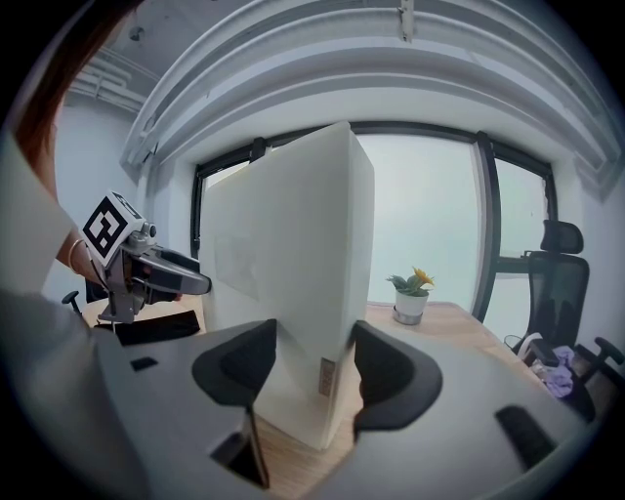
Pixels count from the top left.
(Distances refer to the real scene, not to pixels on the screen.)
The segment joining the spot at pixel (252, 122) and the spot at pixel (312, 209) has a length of 1.212 metres.
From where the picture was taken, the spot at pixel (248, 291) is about 0.113 metres away.
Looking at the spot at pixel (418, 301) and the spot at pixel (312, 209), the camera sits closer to the spot at pixel (312, 209).
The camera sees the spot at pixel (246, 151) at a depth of 1.090 metres.
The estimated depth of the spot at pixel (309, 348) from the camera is 0.087 metres.
